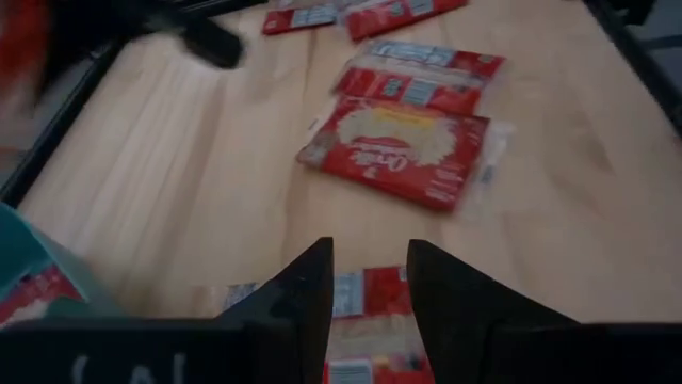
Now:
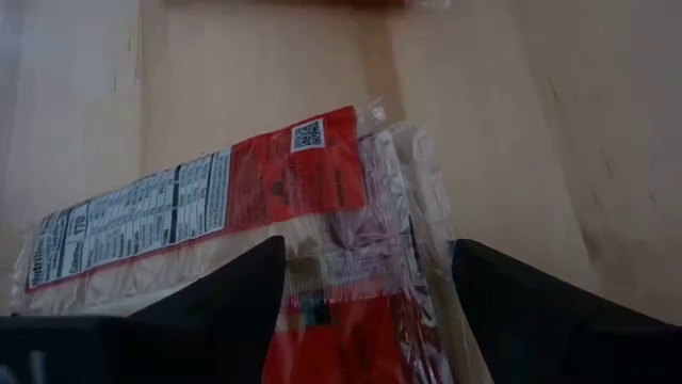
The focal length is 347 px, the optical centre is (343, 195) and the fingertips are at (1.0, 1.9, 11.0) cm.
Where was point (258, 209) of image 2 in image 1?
[384, 306]
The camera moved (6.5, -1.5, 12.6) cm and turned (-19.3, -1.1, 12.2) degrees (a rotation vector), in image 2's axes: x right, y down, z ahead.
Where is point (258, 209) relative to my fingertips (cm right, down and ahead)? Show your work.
Match in image 1: (384, 306)
Lens distortion: small
With the camera's turn undone = (384, 306) rotated by (19.3, 1.1, -12.2) degrees = (398, 175)
Disparity in x = 398 - 258 = 140 px
Pixels from centre = 398 - 343 = 55 px
Depth = (focal length * move right - pixels from centre * move ahead) / disparity = (347 * 6.5 - 55 * 12.6) / 140 = (2255.5 - 693) / 140 = 1562.5 / 140 = 11.2 cm
Right of the camera = (x - centre x) * depth / focal length = (258 - 343) * 11.2 / 347 = -2.7 cm
Down from the camera = (y - centre y) * depth / focal length = (209 - 195) * 11.2 / 347 = 0.5 cm
Offset = (right, down, depth) - fingertips = (-2.7, 0.5, 11.2) - (1.0, 1.9, 11.0) = (-3.7, -1.4, 0.2) cm
Would closing now pinch that exact spot? maybe
